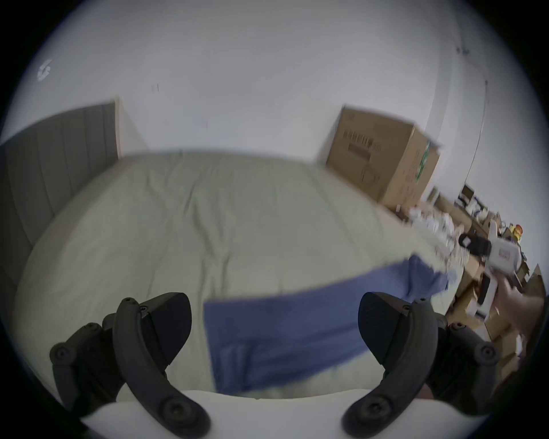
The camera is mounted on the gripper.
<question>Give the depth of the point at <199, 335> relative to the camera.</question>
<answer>Roughly 18.7 centimeters.</answer>
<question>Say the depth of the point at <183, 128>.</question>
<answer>Roughly 77.1 centimeters.</answer>
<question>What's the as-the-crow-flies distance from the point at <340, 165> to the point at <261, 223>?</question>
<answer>Roughly 90.5 centimeters.</answer>
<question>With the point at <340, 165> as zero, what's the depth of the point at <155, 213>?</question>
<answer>Roughly -69.4 centimeters.</answer>
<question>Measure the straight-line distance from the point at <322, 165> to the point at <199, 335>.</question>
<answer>Roughly 126.4 centimeters.</answer>
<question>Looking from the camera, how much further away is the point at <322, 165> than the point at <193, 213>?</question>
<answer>Roughly 78.4 centimeters.</answer>
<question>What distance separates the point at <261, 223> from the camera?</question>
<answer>Roughly 43.1 centimeters.</answer>
